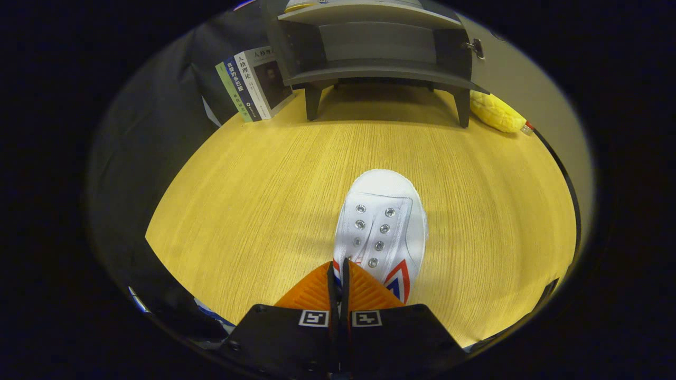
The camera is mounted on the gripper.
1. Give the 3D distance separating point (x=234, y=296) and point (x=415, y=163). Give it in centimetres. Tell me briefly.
The distance separating point (x=234, y=296) and point (x=415, y=163) is roughly 31.6 centimeters.
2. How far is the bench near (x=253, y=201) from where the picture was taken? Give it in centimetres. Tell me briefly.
Seen from the camera, the bench near (x=253, y=201) lies at a depth of 22.5 centimeters.
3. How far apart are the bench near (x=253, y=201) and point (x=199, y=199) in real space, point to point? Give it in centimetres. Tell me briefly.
The distance from the bench near (x=253, y=201) to point (x=199, y=199) is 14.8 centimeters.
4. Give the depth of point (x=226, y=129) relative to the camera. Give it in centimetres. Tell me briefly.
Looking through the camera, point (x=226, y=129) is about 39.3 centimeters away.
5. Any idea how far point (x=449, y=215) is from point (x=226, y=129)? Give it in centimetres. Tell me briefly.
As the crow flies, point (x=449, y=215) to point (x=226, y=129) is 58.0 centimeters.
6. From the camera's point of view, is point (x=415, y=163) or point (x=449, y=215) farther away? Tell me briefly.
Out of point (x=449, y=215) and point (x=415, y=163), the one further from the camera is point (x=415, y=163).
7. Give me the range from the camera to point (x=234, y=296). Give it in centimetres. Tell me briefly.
The depth of point (x=234, y=296) is 14.9 centimeters.
